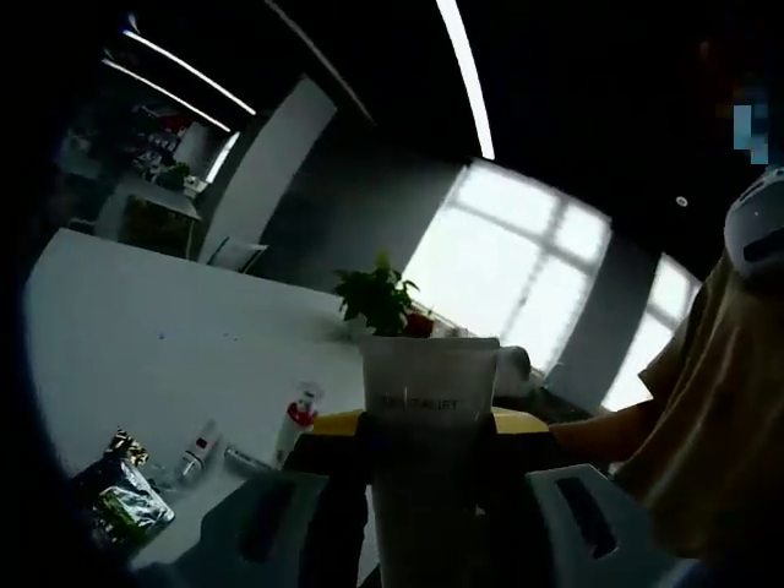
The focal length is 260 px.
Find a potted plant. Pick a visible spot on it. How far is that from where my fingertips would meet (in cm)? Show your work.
Where the fingertips would meet: at (412, 400), depth: about 12.4 cm
Potted plant: at (376, 300), depth: about 109.4 cm
Forward = object depth - fingertip depth = 109.4 - 12.4 = 97.0 cm
Right of the fingertips: about -17.1 cm
Down from the fingertips: about -5.1 cm
Straight-line distance = sqrt(forward^2 + right^2 + down^2) = sqrt(97.0^2 + (-17.1)^2 + (-5.1)^2) = 98.6 cm
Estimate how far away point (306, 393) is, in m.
0.31
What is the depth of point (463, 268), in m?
2.46
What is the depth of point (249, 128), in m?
1.86
